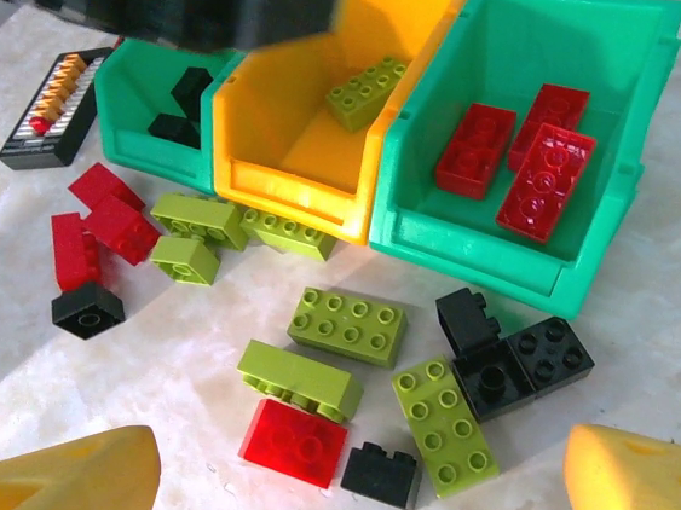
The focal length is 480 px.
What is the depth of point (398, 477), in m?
0.22
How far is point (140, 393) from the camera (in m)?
0.30
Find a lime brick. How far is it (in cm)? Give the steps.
Pixel: (457, 457)
Edge pixels: (415, 367), (469, 485)
Span in pixels = sqrt((469 - 415)^2 + (485 - 367)^2) = 130 px
Physical span: about 6.2 cm
Depth = focal length * physical span / span in pixels = 480 * 6.2 / 130 = 22.9 cm
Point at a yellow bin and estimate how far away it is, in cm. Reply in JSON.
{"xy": [275, 106], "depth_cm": 34.0}
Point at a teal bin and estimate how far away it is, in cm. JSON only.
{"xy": [519, 38], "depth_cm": 31.0}
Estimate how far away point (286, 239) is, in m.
0.32
